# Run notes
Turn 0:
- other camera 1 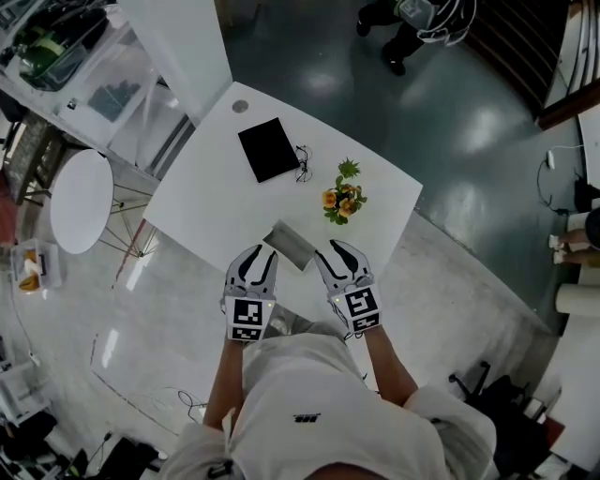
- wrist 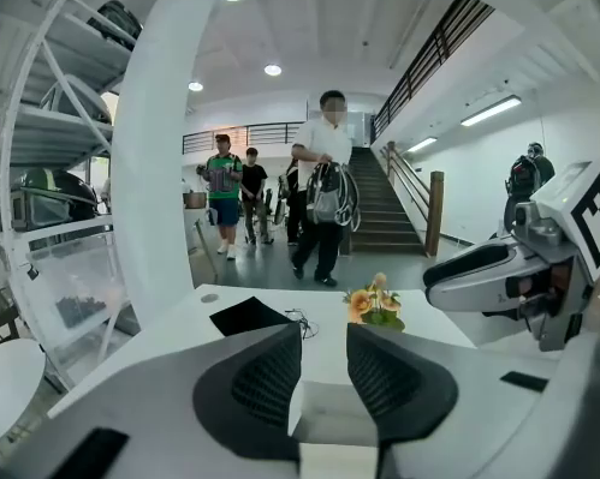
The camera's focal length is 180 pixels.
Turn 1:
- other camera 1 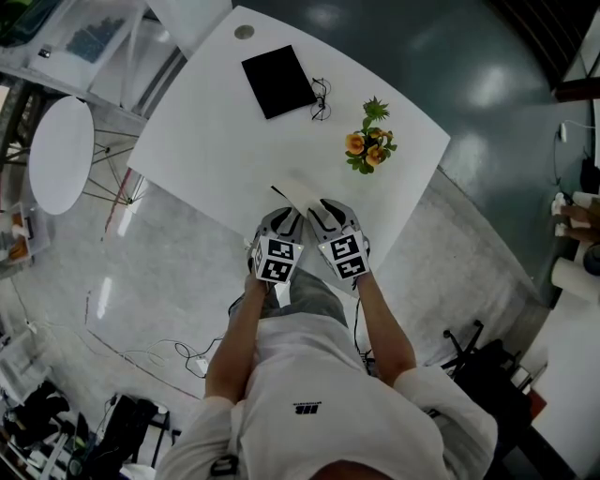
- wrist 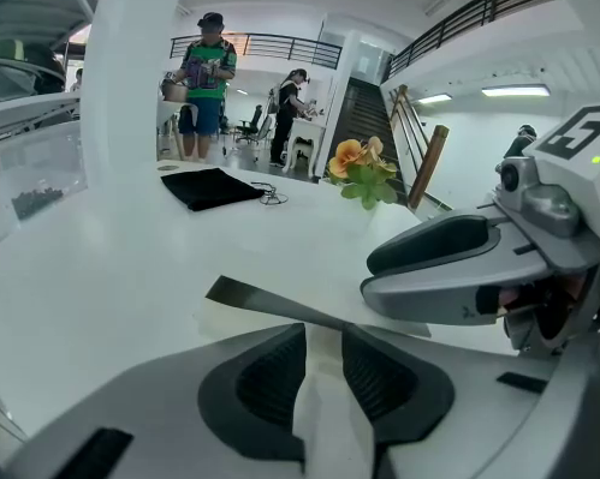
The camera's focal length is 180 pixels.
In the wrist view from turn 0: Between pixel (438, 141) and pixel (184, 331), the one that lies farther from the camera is pixel (438, 141).
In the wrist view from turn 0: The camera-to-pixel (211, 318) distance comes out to 0.44m.
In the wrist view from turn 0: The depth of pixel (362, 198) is 3.36m.
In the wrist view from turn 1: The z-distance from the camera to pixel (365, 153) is 0.22m.
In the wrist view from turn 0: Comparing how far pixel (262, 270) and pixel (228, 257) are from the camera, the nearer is pixel (262, 270).
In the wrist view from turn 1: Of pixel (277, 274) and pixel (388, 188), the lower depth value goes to pixel (277, 274).
